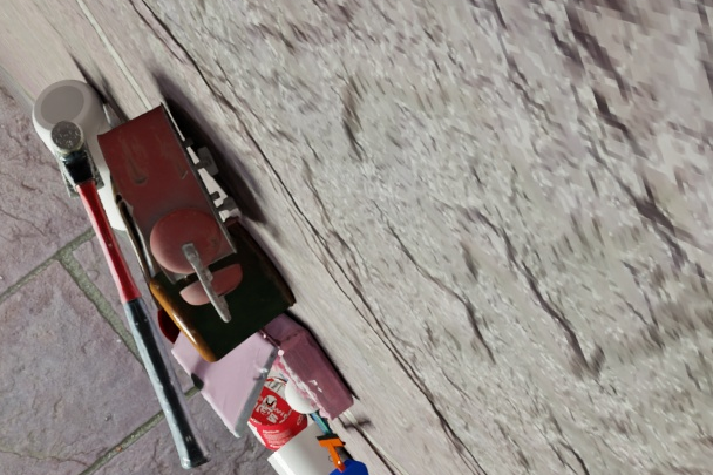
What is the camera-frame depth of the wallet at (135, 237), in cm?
100.3
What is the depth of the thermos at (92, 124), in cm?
112.2
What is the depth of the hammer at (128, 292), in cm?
99.7
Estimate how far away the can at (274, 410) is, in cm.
140.4
